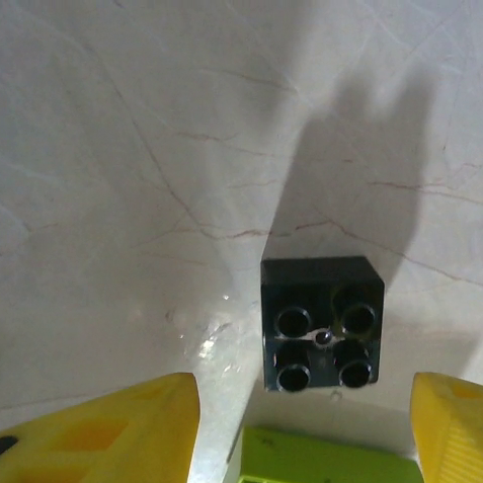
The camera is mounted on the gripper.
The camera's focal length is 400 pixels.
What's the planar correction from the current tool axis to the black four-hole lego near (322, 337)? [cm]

For the TCP to aim directly at the black four-hole lego near (322, 337), the required in-plane correction is 0.5cm right and 0.4cm up.

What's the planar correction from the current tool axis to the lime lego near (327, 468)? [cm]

For the TCP to aim directly at the lime lego near (327, 468), the required in-plane correction is 0.8cm right and 4.5cm down.

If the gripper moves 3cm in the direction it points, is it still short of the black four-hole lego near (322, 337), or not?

no

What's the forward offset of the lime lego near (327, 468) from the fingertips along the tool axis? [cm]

To be level with the lime lego near (327, 468), the gripper must still advance 1.2cm.

